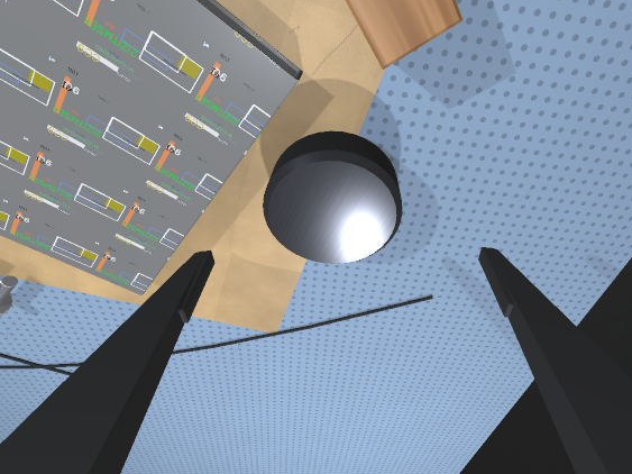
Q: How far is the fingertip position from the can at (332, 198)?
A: 3.4 inches
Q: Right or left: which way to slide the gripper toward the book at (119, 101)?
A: left
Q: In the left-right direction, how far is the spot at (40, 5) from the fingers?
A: left: 5.4 inches
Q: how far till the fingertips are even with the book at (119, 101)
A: 3.8 inches
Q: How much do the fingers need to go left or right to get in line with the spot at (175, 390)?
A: left: 7.8 inches
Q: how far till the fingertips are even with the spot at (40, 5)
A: 3.8 inches
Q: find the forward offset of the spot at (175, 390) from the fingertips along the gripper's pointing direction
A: 4.7 inches
